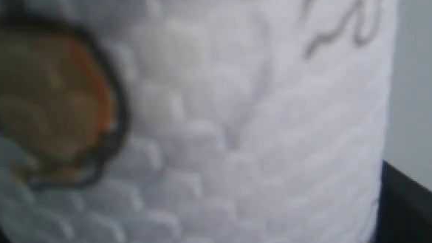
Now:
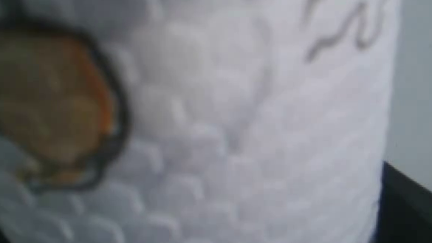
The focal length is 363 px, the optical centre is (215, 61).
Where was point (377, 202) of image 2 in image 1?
moved
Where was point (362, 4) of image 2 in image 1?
moved
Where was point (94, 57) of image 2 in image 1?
moved
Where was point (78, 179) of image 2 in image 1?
moved
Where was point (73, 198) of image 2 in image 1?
moved
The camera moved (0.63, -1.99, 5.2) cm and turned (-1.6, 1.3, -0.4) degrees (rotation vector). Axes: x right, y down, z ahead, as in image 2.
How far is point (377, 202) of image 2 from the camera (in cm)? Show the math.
Match in image 1: it moved, so can't triangulate
Depth by eye: about 7.8 cm
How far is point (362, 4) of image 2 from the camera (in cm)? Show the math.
Match in image 1: it moved, so can't triangulate
Depth by eye: about 5.6 cm
